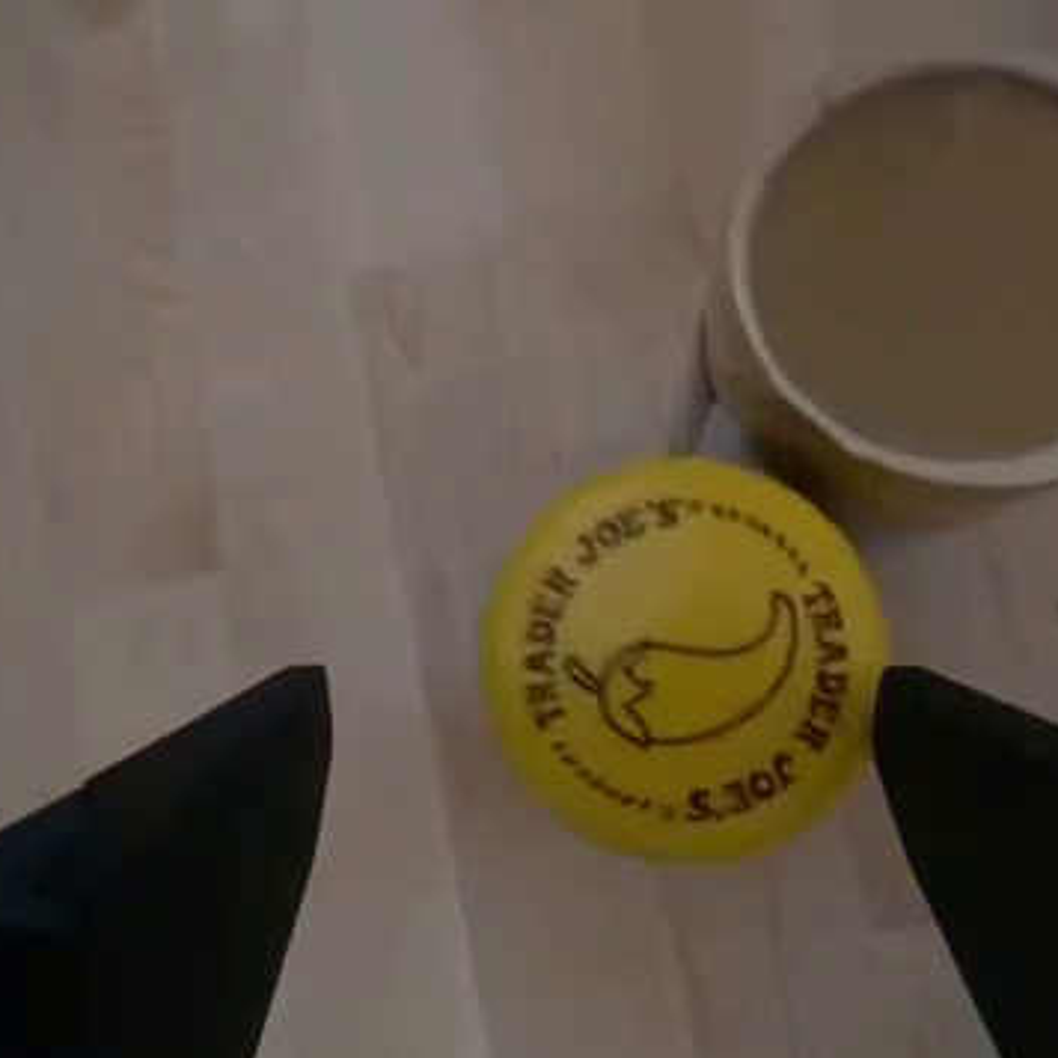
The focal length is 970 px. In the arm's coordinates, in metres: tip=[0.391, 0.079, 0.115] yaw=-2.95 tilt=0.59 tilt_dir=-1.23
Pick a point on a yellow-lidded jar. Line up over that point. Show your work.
Yellow-lidded jar: pixel (682, 655)
Going straight down, the gripper lands at: (605, 705)
Error right in the picture ≈ 0.009 m
Error up in the picture ≈ 0.005 m
Picture right, in the arm's axes = (cos(yaw), sin(yaw)) = (cos(-2.95), sin(-2.95)) = (-0.982, -0.190)
Picture up, in the arm's axes = (-sin(yaw), cos(yaw)) = (0.190, -0.982)
Move = error right * picture right + error up * picture up = 0.009 * (-0.982, -0.190) + 0.005 * (0.190, -0.982) = (-0.008, -0.007) m
New position = tip + move = (0.391, 0.079) + (-0.008, -0.007) = (0.383, 0.072) m
Length of the move = sqrt((-0.008)^2 + (-0.007)^2) = 0.011 m
Already lined up (within 0.02 m)? 0.011 < 0.02, so yes
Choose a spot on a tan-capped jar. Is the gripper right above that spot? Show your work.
Tan-capped jar: pixel (955, 283)
Going straight down, the gripper lands at: (605, 705)
Error right in the picture ≈ 0.046 m
Error up in the picture ≈ 0.053 m
Picture right, in the arm's axes = (cos(yaw), sin(yaw)) = (cos(-2.95), sin(-2.95)) = (-0.982, -0.190)
Picture up, in the arm's axes = (-sin(yaw), cos(yaw)) = (0.190, -0.982)
Move = error right * picture right + error up * picture up = 0.046 * (-0.982, -0.190) + 0.053 * (0.190, -0.982) = (-0.035, -0.061) m
New position = tip + move = (0.391, 0.079) + (-0.035, -0.061) = (0.356, 0.018) m
Length of the move = sqrt((-0.035)^2 + (-0.061)^2) = 0.070 m
Lined up (within 0.02 m)? 0.070 >= 0.02, so no
